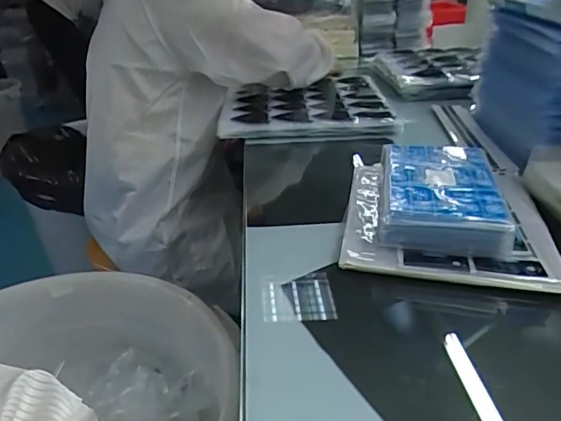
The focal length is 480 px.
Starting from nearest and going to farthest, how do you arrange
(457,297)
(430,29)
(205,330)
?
(457,297)
(205,330)
(430,29)

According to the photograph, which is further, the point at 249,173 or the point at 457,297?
the point at 249,173

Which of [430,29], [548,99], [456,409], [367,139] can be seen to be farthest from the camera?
[456,409]

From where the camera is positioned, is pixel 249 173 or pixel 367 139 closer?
pixel 367 139

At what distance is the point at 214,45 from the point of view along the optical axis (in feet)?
2.693

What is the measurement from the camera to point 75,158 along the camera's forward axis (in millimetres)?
1492

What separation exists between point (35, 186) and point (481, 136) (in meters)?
1.033

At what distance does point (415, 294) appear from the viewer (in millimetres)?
485

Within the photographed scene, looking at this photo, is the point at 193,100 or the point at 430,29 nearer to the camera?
the point at 193,100

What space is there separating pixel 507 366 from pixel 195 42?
1289 millimetres

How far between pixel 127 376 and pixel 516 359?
119.1 cm

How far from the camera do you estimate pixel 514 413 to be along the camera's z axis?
1451 mm

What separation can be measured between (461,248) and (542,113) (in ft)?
0.886

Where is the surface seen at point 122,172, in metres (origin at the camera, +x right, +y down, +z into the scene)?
(-0.301, -0.073, 0.904)

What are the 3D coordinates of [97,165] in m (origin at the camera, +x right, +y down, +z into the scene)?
(-0.359, -0.088, 0.928)

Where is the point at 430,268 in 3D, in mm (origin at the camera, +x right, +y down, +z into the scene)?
(142, 55, 466)

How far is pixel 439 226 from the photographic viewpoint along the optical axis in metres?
0.468

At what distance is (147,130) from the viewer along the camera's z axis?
90.4cm

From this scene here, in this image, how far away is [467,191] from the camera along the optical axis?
0.503 m

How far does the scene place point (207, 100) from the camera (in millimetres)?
895

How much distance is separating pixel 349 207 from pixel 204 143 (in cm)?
43.2

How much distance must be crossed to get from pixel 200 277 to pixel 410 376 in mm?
974

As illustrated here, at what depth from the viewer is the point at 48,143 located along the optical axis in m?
1.527
